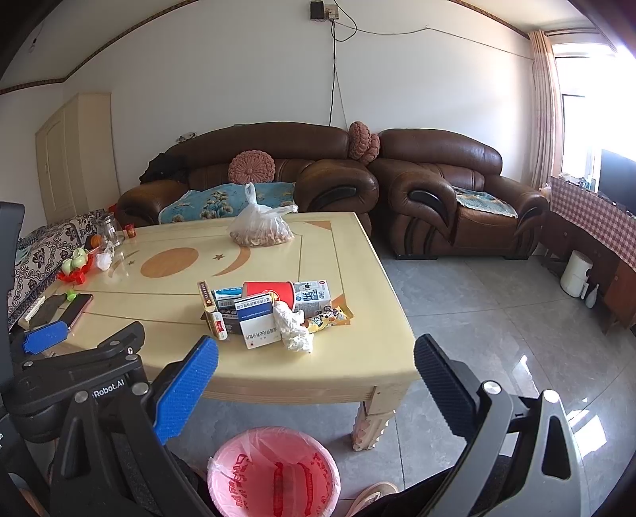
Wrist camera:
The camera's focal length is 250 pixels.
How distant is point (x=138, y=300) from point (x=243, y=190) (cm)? 121.0 centimetres
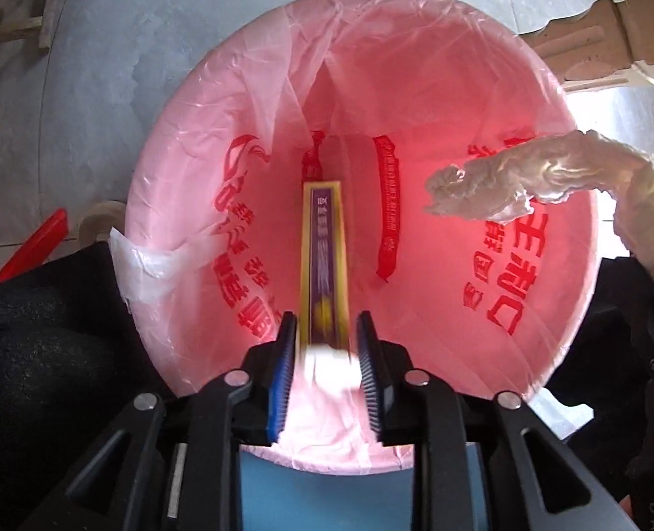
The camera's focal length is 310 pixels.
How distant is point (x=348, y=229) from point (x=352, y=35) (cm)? 27.9 centimetres
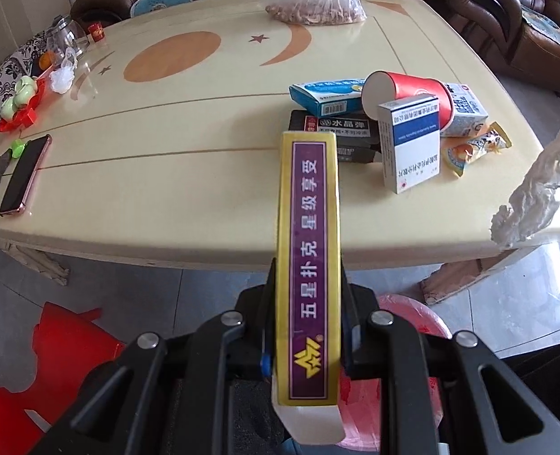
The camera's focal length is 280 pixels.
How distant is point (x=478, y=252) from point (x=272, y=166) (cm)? 24.2 centimetres
